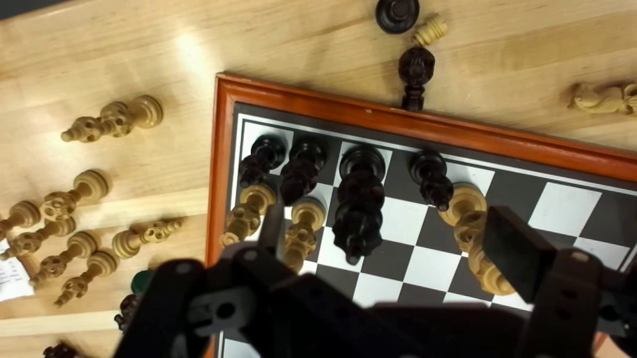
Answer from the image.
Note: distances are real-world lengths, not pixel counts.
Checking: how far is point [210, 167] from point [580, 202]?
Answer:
0.301 meters.
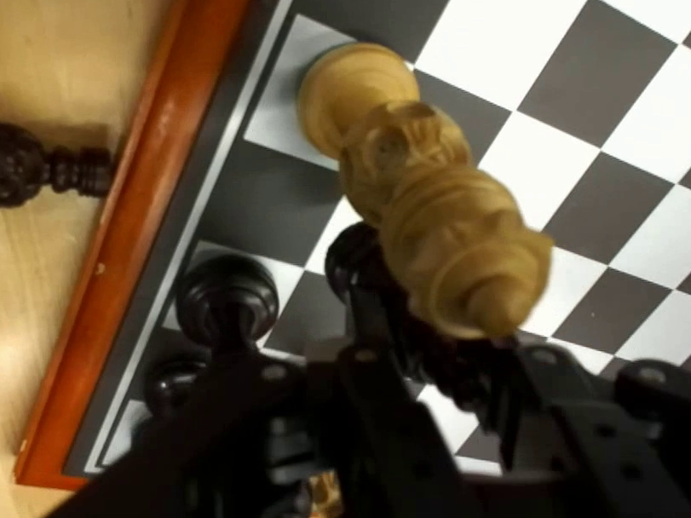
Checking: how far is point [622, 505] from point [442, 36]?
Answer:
0.144 meters.
